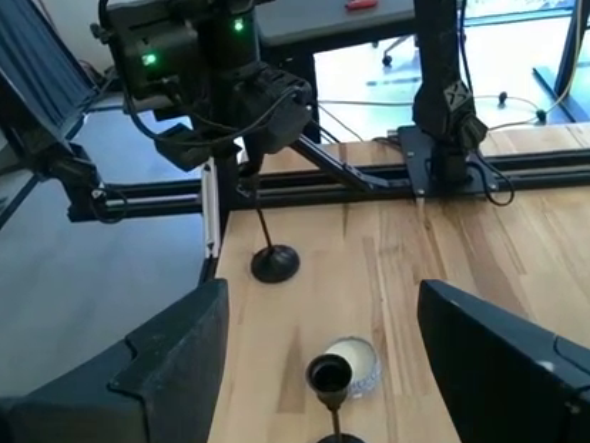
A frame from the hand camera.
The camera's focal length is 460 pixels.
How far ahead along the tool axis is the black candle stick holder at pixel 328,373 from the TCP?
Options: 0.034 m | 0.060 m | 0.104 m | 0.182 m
0.182 m
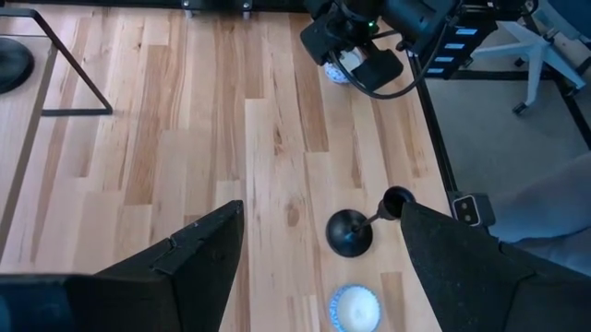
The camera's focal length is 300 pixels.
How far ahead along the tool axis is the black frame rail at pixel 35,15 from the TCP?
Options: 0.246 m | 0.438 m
0.246 m
